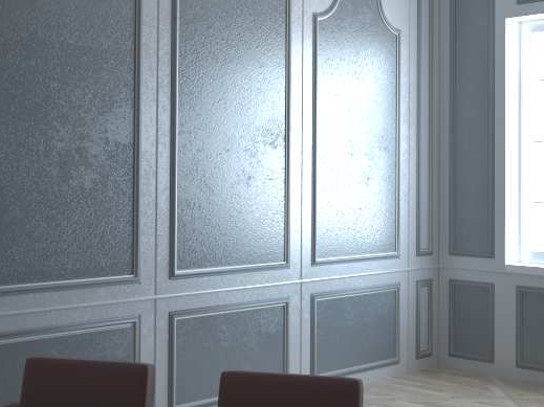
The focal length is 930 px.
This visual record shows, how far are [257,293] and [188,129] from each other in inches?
38.9

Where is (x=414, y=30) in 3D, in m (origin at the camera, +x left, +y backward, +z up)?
(-0.92, -5.93, 1.11)

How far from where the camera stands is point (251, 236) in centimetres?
494

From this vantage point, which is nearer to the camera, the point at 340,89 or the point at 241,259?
the point at 241,259

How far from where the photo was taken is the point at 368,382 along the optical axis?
567cm

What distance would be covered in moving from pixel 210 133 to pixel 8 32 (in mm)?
1196

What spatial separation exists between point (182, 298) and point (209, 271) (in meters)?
0.20

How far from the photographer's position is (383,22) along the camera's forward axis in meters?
5.71

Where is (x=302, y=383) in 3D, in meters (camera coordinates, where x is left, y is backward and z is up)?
(-0.09, -2.89, -0.55)

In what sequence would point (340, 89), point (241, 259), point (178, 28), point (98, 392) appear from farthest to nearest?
point (340, 89) → point (241, 259) → point (178, 28) → point (98, 392)

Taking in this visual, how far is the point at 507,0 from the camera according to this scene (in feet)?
18.9

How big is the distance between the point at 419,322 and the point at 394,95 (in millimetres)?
1470

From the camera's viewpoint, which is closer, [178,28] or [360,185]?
[178,28]

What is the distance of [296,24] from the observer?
5.15m

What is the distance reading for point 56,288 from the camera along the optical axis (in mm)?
4095

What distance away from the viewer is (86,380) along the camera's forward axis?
310 cm

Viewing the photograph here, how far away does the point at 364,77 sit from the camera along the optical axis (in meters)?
5.58

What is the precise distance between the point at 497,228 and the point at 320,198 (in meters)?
1.27

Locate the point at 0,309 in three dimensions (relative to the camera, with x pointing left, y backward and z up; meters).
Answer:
(1.13, -3.91, -0.44)

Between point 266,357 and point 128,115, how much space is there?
156 centimetres

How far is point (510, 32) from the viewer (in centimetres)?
583

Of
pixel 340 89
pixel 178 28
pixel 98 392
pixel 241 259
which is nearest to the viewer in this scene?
pixel 98 392

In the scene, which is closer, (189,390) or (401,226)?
(189,390)
